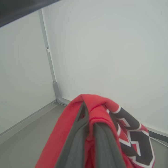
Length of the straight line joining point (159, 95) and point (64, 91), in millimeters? Around 732 millimeters
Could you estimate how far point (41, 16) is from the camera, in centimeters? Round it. Around 83 centimeters
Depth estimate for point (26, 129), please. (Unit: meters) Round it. Around 0.85 meters
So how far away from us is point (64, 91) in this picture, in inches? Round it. Around 41 inches
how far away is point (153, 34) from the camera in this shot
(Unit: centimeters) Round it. Around 51 centimeters
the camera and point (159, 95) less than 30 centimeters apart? No
